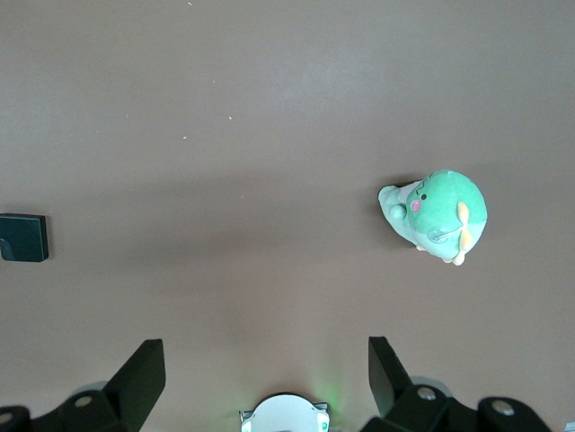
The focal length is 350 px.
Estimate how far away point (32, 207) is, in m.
0.603
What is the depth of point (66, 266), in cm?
63.6
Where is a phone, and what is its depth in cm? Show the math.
Position in the image: (22, 238)
Endpoints: (24, 214), (24, 261)
Size in pixels = 261 - 214 = 47 px
True size: about 8.5 cm
Distance from the camera = focal length * true size / size in pixels = 350 * 8.5 / 47 = 63.3 cm
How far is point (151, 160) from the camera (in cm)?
59.0
